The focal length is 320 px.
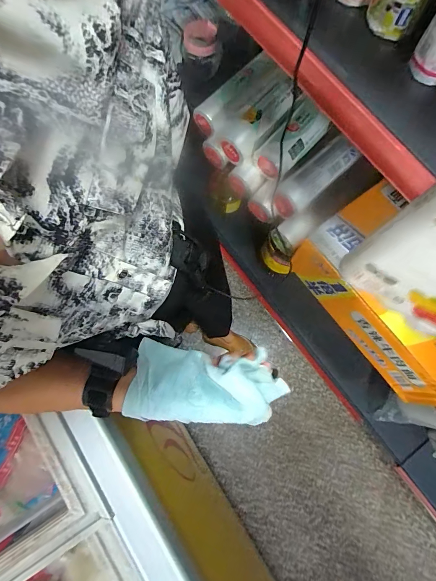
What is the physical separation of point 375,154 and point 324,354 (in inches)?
32.54

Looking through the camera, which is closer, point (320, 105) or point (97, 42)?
point (97, 42)

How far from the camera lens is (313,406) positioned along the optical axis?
1205 millimetres

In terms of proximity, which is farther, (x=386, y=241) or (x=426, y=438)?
(x=426, y=438)

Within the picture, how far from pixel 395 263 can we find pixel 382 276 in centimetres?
2.7

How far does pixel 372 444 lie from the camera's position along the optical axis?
3.750 feet

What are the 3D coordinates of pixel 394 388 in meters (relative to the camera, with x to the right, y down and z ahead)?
(0.389, 0.217, 0.696)

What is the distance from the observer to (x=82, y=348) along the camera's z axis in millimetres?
380

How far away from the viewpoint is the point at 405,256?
0.919 ft

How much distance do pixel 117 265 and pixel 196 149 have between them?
0.843 meters

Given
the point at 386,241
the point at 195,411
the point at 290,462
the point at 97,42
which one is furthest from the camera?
the point at 290,462

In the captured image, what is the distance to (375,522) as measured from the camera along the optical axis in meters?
1.088

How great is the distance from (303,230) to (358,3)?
1.231 ft

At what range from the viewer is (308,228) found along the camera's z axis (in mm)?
697

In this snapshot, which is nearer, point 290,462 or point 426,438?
point 426,438

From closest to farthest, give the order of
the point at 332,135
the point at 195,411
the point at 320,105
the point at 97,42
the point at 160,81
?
the point at 97,42
the point at 160,81
the point at 195,411
the point at 320,105
the point at 332,135

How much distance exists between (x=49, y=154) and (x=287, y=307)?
107.7 centimetres

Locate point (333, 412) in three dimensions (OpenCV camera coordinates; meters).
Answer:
(0.435, 0.460, 1.187)

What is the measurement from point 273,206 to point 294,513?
41.41 inches

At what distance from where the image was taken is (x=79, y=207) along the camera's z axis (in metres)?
0.223

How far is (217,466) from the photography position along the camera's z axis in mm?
1136

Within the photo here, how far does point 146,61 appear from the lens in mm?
229

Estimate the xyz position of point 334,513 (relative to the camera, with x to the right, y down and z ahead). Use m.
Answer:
(0.407, 0.781, 1.104)
